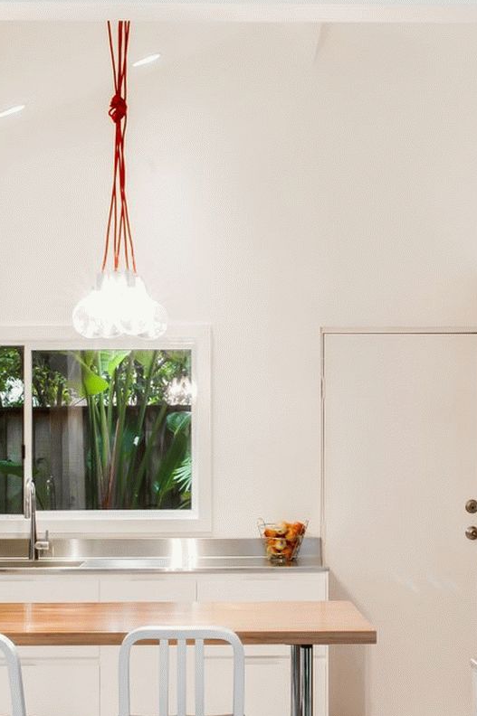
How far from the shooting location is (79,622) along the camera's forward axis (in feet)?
11.9

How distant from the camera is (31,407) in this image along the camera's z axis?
6.10m

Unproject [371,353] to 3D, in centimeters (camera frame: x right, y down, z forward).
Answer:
(68, -2, 600)

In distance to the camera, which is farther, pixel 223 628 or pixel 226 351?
pixel 226 351

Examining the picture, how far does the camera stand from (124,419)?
6074mm

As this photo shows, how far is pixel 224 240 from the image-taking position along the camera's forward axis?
6061 millimetres

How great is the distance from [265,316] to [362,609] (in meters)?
1.56

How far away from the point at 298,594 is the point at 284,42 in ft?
9.11

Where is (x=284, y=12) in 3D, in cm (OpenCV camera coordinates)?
(11, -82, 281)

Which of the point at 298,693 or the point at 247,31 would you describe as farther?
the point at 247,31

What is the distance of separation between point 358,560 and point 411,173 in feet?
6.55

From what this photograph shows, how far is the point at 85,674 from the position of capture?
211 inches

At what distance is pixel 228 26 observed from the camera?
5959 mm

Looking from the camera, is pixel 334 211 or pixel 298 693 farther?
pixel 334 211

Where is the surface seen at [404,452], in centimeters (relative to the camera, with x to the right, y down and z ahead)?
(84, 48, 596)

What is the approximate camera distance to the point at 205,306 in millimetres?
6049

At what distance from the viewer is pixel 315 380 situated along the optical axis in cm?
601

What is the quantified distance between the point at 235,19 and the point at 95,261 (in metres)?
3.27

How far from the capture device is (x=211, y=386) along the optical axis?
602 centimetres

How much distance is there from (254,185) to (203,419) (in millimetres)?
1227

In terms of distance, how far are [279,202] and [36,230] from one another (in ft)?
4.08
